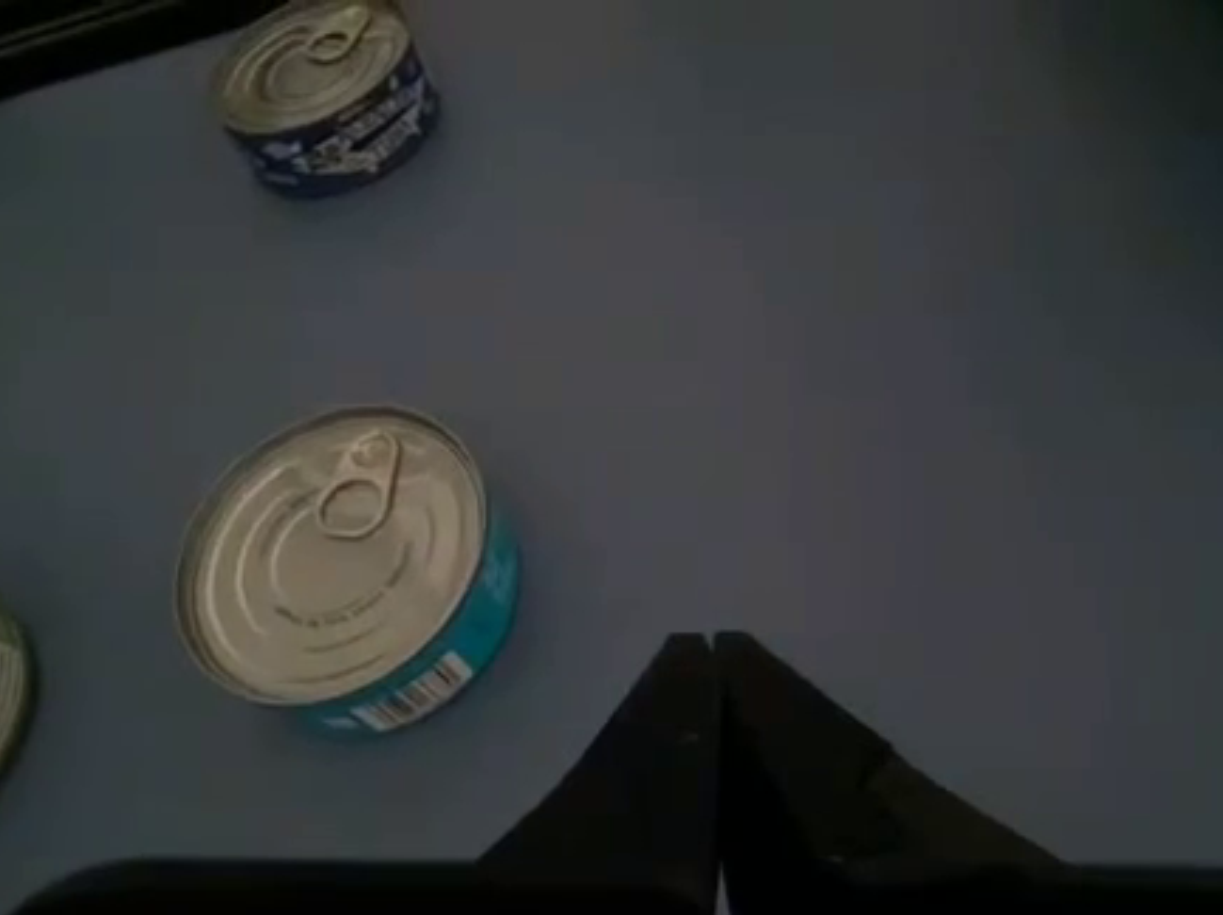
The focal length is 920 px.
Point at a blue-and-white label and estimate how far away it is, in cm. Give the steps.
Location: (433, 676)
Edges: (349, 736), (518, 557)
Span in pixels = sqrt((518 - 349)^2 + (736 - 557)^2) = 246 px
Actual span ≈ 6.3 cm
Distance = focal length * actual span / span in pixels = 920 * 6.3 / 246 = 23.6 cm
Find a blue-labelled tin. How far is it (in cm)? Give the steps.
Location: (329, 97)
Edges: (236, 140), (413, 51)
Span in pixels = sqrt((413 - 236)^2 + (140 - 51)^2) = 198 px
Actual span ≈ 7.4 cm
Distance = focal length * actual span / span in pixels = 920 * 7.4 / 198 = 34.4 cm
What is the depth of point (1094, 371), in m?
0.252
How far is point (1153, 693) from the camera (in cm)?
20.8
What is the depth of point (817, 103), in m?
0.329
